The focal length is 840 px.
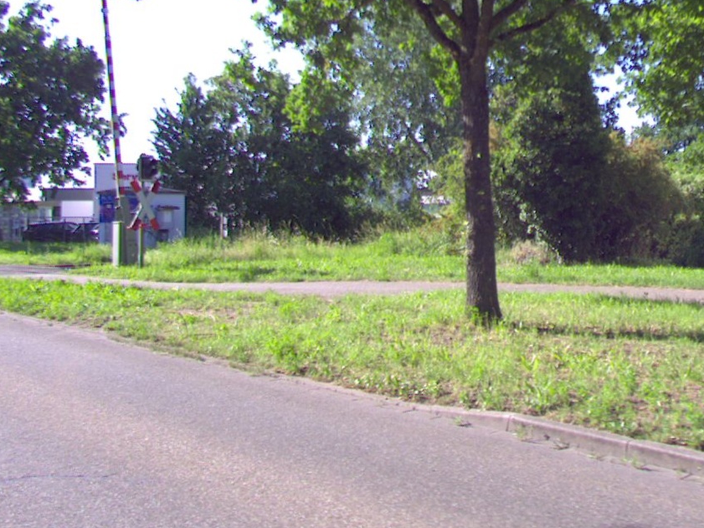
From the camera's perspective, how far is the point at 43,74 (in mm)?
46752

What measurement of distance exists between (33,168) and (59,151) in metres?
1.83

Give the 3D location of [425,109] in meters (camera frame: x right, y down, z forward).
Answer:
(4.18, -8.47, 46.71)

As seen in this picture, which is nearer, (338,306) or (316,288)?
(338,306)

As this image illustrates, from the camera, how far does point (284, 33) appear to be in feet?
38.2

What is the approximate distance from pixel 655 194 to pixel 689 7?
13349mm

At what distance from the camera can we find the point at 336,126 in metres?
44.6

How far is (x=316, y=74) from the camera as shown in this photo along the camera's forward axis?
47.2ft

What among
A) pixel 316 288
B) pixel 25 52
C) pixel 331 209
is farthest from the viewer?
pixel 25 52

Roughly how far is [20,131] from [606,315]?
41.0m

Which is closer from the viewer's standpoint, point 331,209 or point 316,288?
point 316,288

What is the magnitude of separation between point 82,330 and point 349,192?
3593 cm

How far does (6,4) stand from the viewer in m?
49.8

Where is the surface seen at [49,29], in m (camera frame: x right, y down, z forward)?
(-17.08, -13.21, 50.70)

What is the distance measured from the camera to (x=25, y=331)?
37.3 feet

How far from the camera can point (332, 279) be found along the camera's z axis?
1821 cm

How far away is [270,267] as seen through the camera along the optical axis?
843 inches

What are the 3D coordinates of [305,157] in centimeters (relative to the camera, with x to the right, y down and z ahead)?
(-226, -529, 4342)

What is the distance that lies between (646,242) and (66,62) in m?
32.7

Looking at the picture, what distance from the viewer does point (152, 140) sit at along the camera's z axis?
143 feet

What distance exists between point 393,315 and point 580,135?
11866mm

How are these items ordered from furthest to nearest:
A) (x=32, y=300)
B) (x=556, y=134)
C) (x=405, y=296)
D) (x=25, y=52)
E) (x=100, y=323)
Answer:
(x=25, y=52)
(x=556, y=134)
(x=32, y=300)
(x=405, y=296)
(x=100, y=323)
